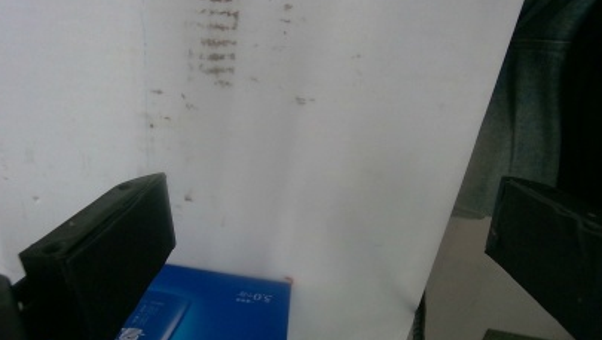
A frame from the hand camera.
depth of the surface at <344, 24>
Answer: 26.1 cm
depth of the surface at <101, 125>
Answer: 28.9 cm
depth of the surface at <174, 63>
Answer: 27.2 cm
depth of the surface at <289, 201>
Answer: 31.1 cm
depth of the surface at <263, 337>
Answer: 26.8 cm
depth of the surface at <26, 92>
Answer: 28.1 cm
